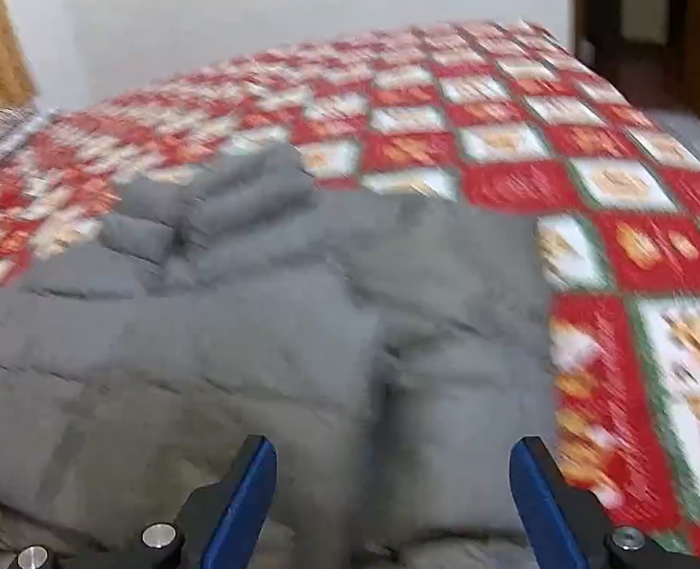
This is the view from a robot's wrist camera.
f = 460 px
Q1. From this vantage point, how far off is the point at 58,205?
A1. 597 mm.

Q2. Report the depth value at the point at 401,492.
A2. 152 mm.

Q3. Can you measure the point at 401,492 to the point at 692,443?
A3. 147 mm.

